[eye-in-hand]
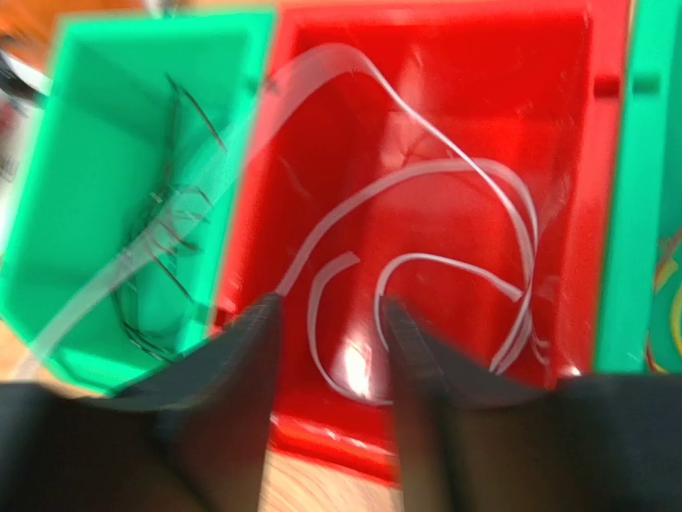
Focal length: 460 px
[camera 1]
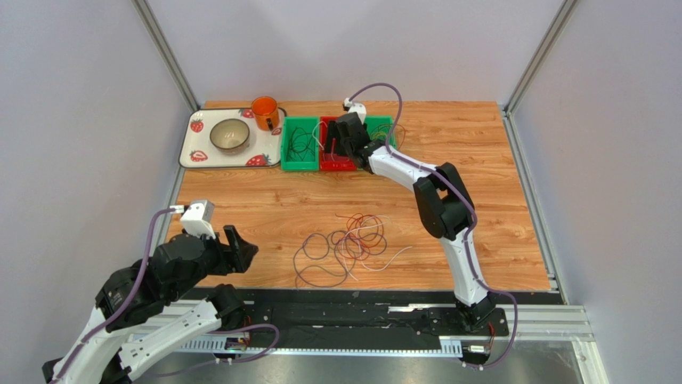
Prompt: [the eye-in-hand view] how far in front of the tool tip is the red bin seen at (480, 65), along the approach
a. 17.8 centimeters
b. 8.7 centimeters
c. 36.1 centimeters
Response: b

